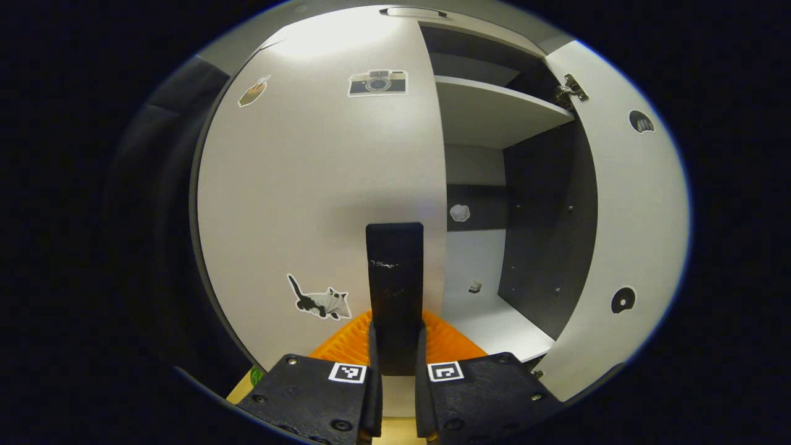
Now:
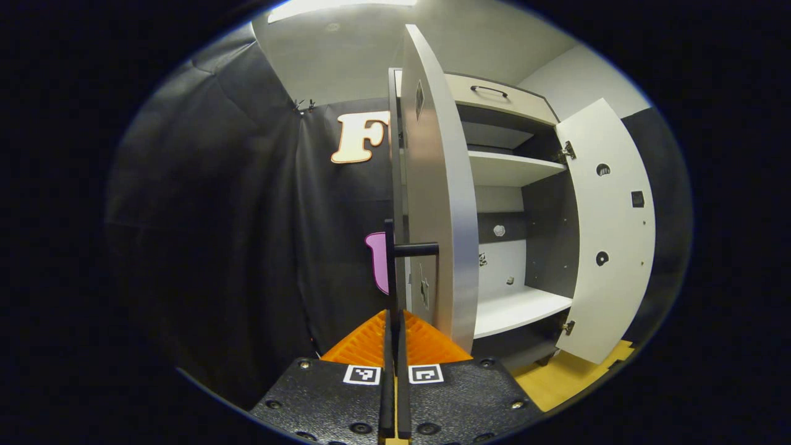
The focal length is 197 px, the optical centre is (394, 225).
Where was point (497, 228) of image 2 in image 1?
[456, 210]
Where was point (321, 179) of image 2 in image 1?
hidden
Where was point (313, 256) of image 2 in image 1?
hidden
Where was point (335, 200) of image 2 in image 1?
hidden
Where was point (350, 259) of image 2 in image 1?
hidden
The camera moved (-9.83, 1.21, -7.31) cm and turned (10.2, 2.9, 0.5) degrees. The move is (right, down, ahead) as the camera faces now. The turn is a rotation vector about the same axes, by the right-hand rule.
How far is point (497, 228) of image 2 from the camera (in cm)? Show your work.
Same point in image 1: (456, 210)
Lens distortion: too large to triangulate
Depth ≈ 26.3 cm
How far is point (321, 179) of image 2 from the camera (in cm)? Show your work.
Same point in image 1: hidden, so can't triangulate
Depth ≈ 32.1 cm
